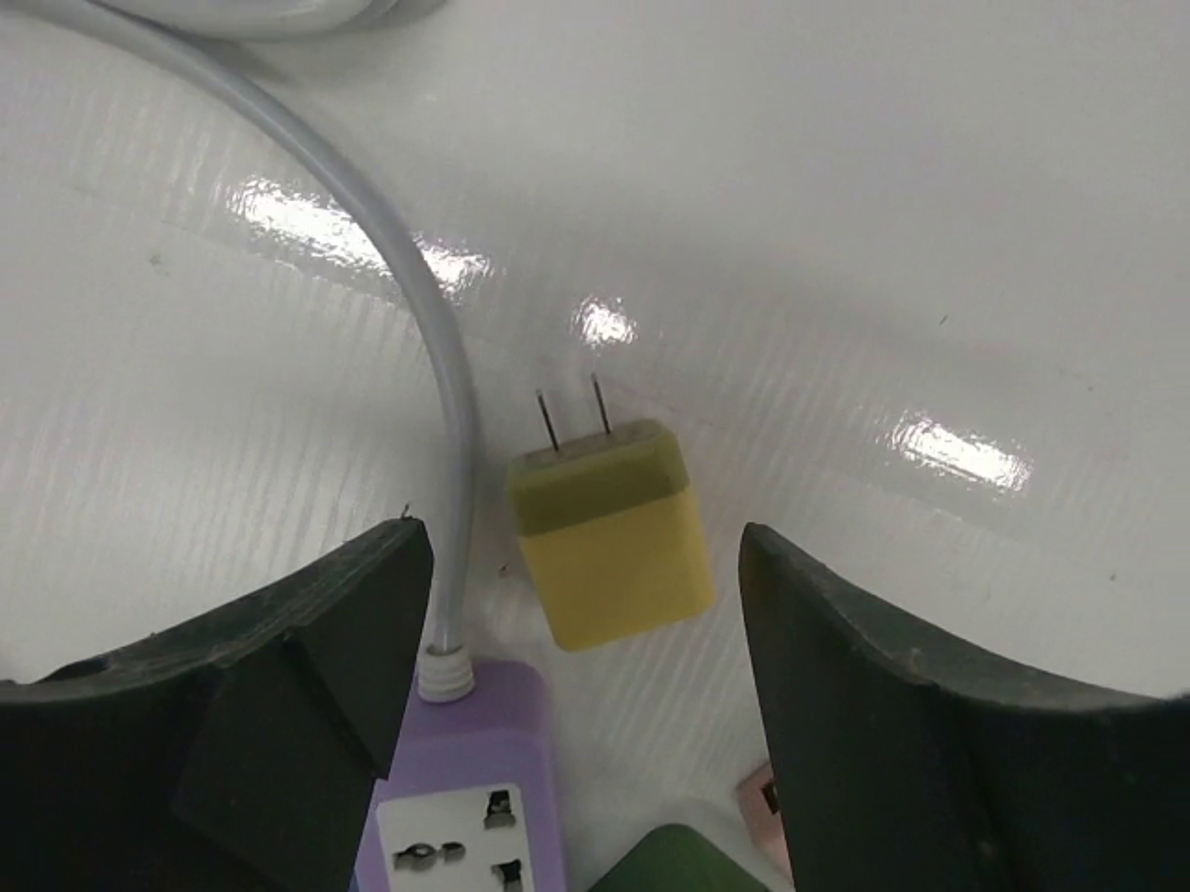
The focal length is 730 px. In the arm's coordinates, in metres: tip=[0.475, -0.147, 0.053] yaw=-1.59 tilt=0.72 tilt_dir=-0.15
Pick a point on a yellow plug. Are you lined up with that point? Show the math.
Yellow plug: at (605, 506)
Going straight down, the gripper lands at: (576, 516)
Offset right in the image ≈ 0.007 m
Offset up in the image ≈ 0.002 m
Image right, in the arm's axes = (cos(yaw), sin(yaw)) = (cos(-1.59), sin(-1.59)) = (-0.019, -1.000)
Image up, in the arm's axes = (-sin(yaw), cos(yaw)) = (1.000, -0.019)
Move = offset right · image right + offset up · image up = 0.007 · (-0.019, -1.000) + 0.002 · (1.000, -0.019) = (0.002, -0.007) m
New position = tip + move = (0.475, -0.147) + (0.002, -0.007) = (0.477, -0.154) m
Length of the move = √(0.002² + (-0.007)²) = 0.007 m
Lined up (within 0.02 m)? 0.007 < 0.02, so yes
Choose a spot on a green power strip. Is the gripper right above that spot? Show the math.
Green power strip: at (675, 859)
Going straight down, the gripper lands at: (576, 516)
Offset right in the image ≈ 0.028 m
Offset up in the image ≈ -0.102 m
Image right, in the arm's axes = (cos(yaw), sin(yaw)) = (cos(-1.59), sin(-1.59)) = (-0.019, -1.000)
Image up, in the arm's axes = (-sin(yaw), cos(yaw)) = (1.000, -0.019)
Move = offset right · image right + offset up · image up = 0.028 · (-0.019, -1.000) + (-0.102) · (1.000, -0.019) = (-0.103, -0.026) m
New position = tip + move = (0.475, -0.147) + (-0.103, -0.026) = (0.372, -0.173) m
Length of the move = √((-0.103)² + (-0.026)²) = 0.106 m
Lined up (within 0.02 m)? 0.106 ≥ 0.02, so no
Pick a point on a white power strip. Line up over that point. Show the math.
White power strip: at (460, 840)
Going straight down, the gripper lands at: (576, 516)
Offset right in the image ≈ -0.028 m
Offset up in the image ≈ -0.079 m
Image right, in the arm's axes = (cos(yaw), sin(yaw)) = (cos(-1.59), sin(-1.59)) = (-0.019, -1.000)
Image up, in the arm's axes = (-sin(yaw), cos(yaw)) = (1.000, -0.019)
Move = offset right · image right + offset up · image up = -0.028 · (-0.019, -1.000) + (-0.079) · (1.000, -0.019) = (-0.078, 0.030) m
New position = tip + move = (0.475, -0.147) + (-0.078, 0.030) = (0.397, -0.117) m
Length of the move = √((-0.078)² + 0.030²) = 0.084 m
Lined up before moving (within 0.02 m)? 0.084 ≥ 0.02, so no
